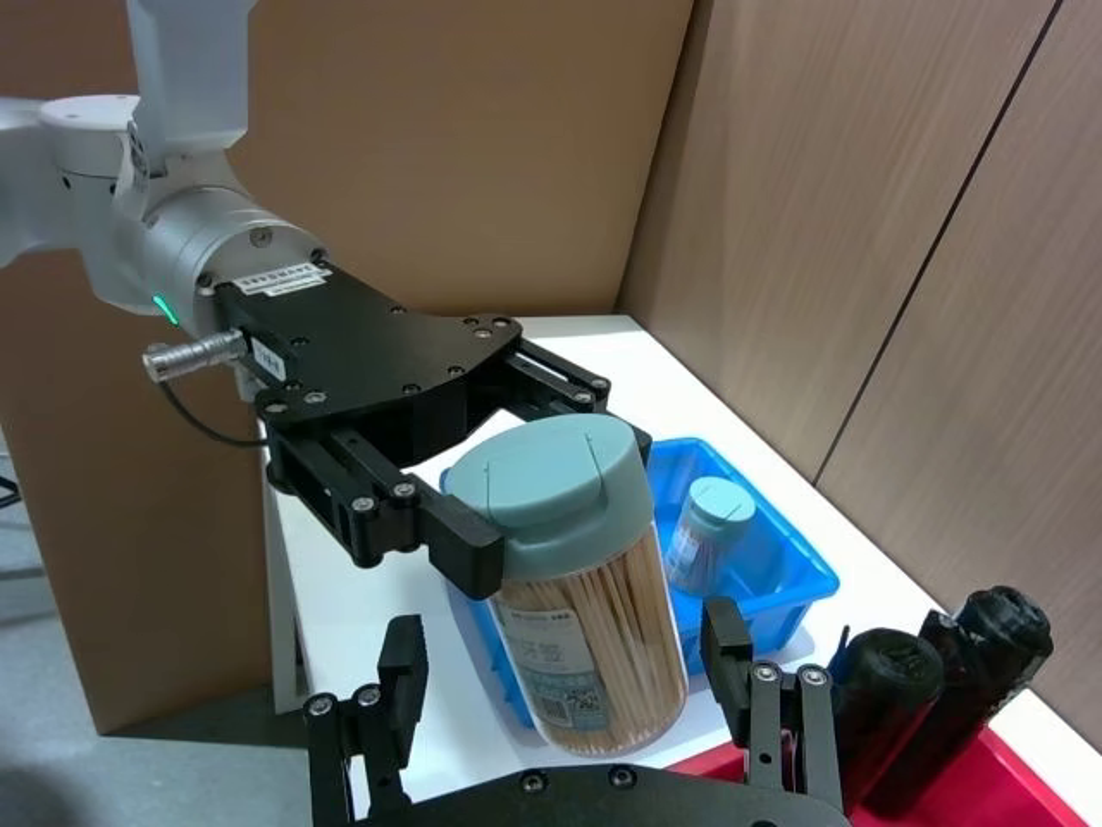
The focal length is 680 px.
Hey, how wide's the jar seen at (582, 615)? A rough figure will do.
Around 44 mm, I'd say.
Measure the jar seen at (582, 615) for me, longest side. A rough figure will do.
Looks like 90 mm.
Between the blue box seen at (804, 581) and the jar seen at (582, 615), what's the distance? A rough figure will do.
372 mm or so.
